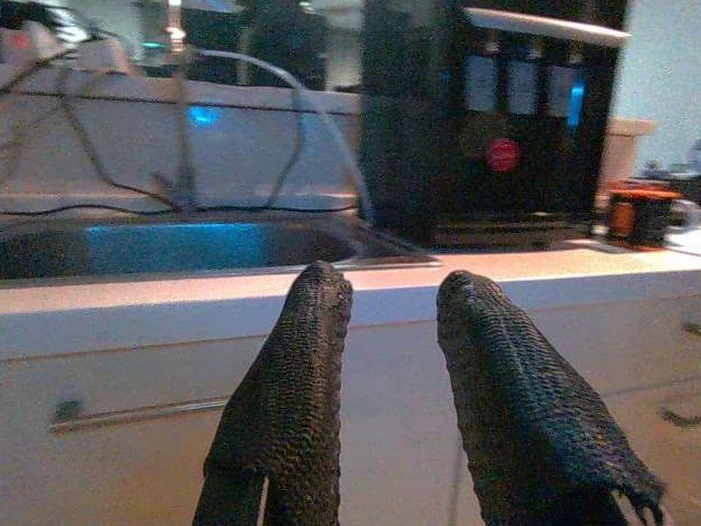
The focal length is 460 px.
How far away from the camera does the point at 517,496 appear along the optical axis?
60 millimetres

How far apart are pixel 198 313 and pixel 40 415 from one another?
0.134 m

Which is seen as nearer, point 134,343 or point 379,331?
point 134,343

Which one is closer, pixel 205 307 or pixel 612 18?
pixel 205 307

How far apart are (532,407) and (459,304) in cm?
2.8

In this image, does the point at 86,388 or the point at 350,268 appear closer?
the point at 86,388

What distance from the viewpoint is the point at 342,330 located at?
8.7 cm

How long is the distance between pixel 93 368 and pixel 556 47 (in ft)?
2.044

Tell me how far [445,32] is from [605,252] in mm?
356

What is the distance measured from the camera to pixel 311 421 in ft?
0.202

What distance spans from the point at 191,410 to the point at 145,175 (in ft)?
1.685

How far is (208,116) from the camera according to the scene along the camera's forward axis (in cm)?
75.2

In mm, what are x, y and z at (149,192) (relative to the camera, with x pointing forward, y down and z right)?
(756, -120, -339)

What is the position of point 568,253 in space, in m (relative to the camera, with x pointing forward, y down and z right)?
(0.576, -0.012, 0.284)

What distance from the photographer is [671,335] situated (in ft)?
1.801

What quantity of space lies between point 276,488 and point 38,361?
341 mm

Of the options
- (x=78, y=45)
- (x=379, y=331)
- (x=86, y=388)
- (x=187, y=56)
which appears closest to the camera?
(x=86, y=388)

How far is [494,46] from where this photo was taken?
1.790 feet

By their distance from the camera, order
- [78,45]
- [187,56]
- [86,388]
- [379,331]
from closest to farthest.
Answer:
[86,388] < [379,331] < [187,56] < [78,45]

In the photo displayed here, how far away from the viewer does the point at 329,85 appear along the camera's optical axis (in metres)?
0.872

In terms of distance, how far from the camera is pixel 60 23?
2.315 ft

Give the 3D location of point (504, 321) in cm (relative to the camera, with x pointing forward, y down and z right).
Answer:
(7.4, 1.0, 2.6)

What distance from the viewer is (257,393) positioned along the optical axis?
0.065 m
